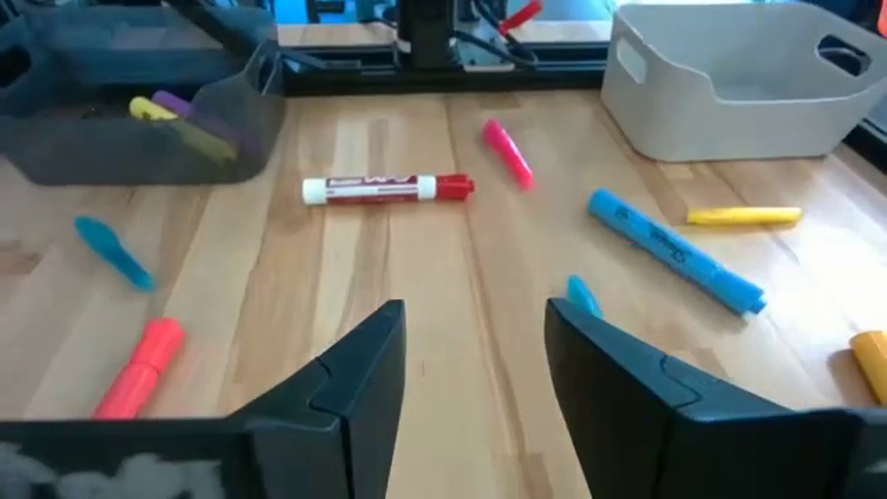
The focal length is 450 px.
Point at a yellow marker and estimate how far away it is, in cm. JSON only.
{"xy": [722, 215], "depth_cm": 31.4}
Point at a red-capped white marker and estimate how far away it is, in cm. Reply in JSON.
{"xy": [417, 187], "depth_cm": 32.1}
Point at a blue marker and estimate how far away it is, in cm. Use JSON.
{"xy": [740, 295], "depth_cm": 25.9}
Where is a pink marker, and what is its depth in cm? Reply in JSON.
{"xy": [496, 139], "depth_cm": 37.7}
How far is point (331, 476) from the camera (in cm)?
5.3
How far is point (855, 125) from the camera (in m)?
0.36
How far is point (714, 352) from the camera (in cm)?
24.8
